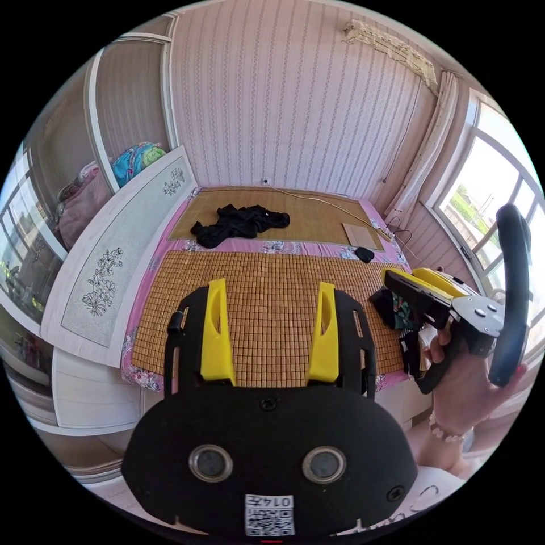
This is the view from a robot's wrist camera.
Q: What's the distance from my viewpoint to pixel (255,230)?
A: ~1094 millimetres
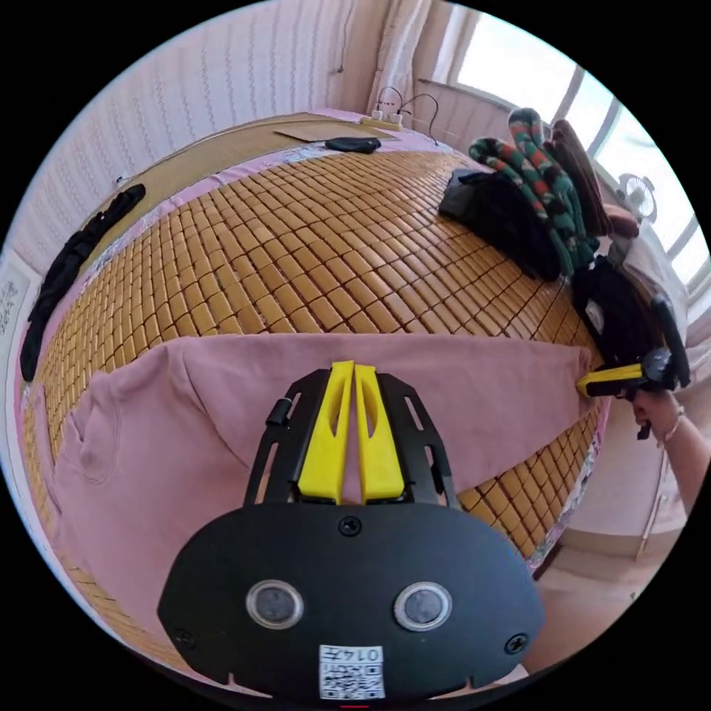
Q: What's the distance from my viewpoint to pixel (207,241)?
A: ~229 millimetres
